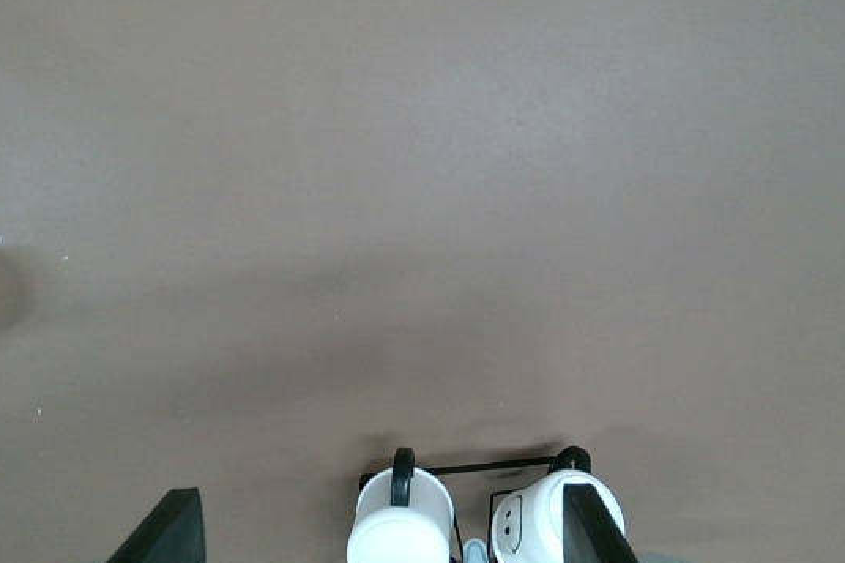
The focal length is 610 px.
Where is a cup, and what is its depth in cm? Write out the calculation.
Position in the image: (398, 546)
Endpoints: (357, 517), (447, 538)
Size in pixels = sqrt((447 - 357)**2 + (538 - 517)**2) = 92 px
Actual size ~ 7.8 cm
Depth = focal length * actual size / size in pixels = 610 * 7.8 / 92 = 51.7 cm
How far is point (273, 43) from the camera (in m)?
0.584
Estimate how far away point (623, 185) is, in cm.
59.8
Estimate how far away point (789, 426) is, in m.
0.634
